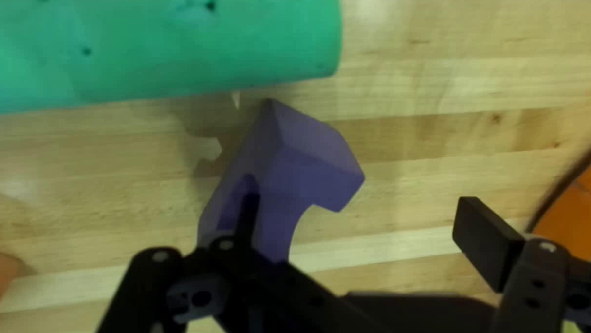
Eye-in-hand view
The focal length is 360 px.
<question>what is distance of the curved notch seen at (292,174) to the camera
Report lengths in inches.</question>
<answer>5.0 inches</answer>
<question>what is distance of the surface at (221,240) to the camera
Report lengths in inches.</question>
<answer>4.5 inches</answer>
<question>what is distance of the surface at (124,208) to the camera
Report lengths in inches.</question>
<answer>6.6 inches</answer>
